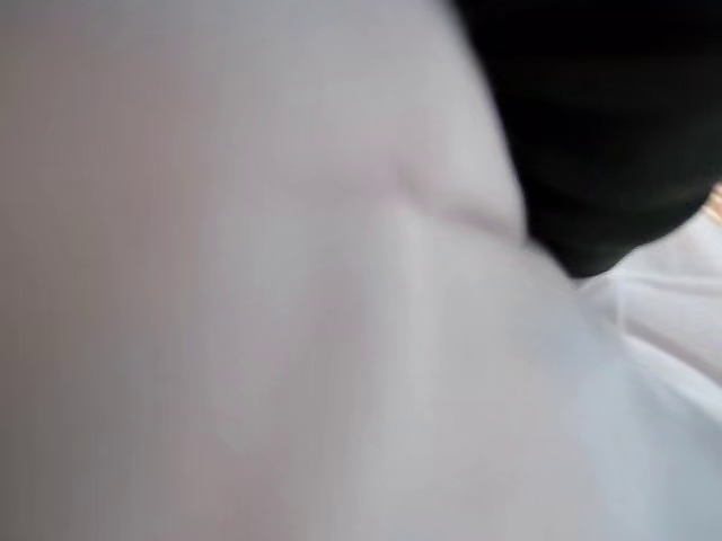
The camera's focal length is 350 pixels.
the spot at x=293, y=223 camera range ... 106 mm
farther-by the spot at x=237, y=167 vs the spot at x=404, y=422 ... 43 mm
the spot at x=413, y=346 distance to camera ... 66 mm
